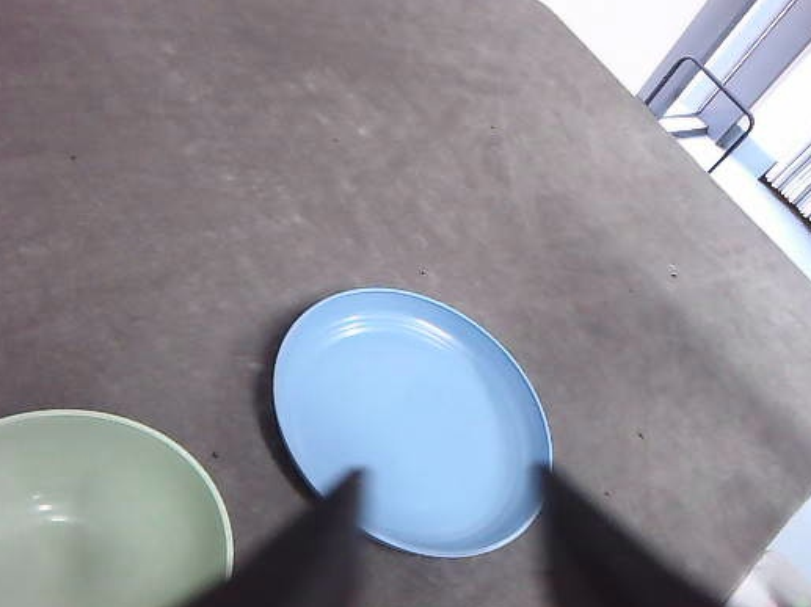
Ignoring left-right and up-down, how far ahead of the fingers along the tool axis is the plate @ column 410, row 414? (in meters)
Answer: 0.319 m
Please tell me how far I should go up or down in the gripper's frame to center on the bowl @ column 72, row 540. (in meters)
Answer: down: 0.152 m
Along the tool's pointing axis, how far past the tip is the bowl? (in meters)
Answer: 0.180 m
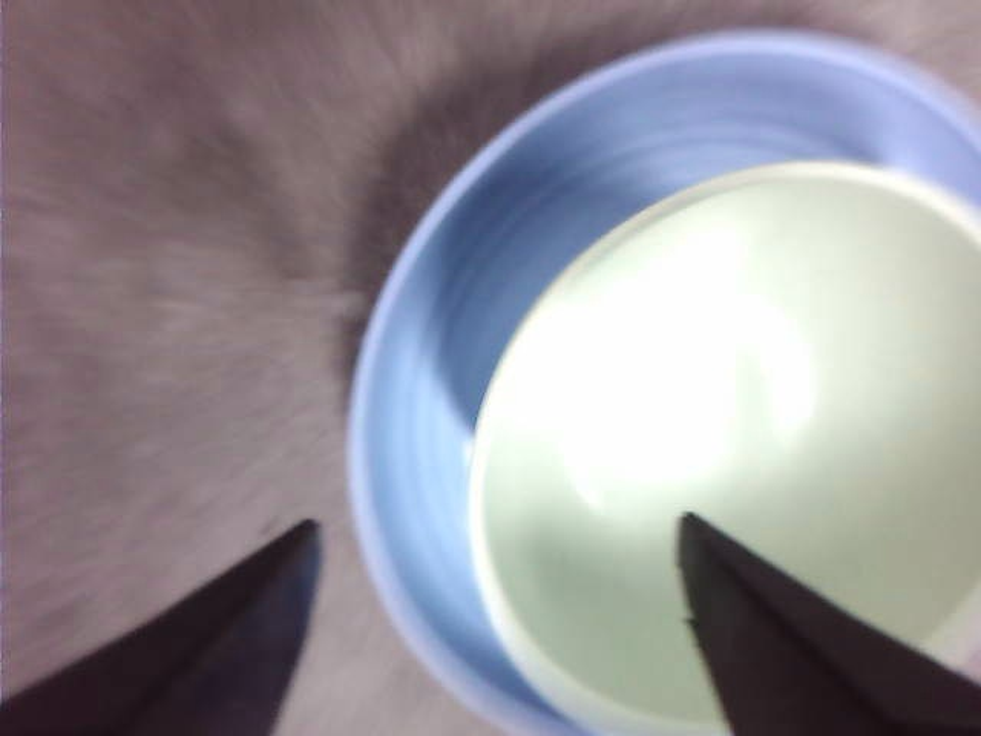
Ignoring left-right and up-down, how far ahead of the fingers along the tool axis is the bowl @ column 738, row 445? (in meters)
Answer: 0.081 m
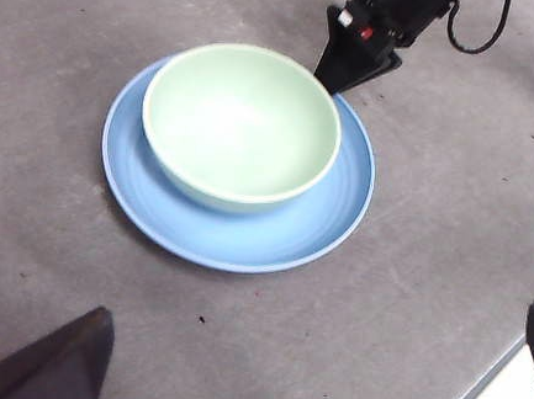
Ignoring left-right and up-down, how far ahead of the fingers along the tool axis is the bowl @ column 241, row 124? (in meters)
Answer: 0.349 m
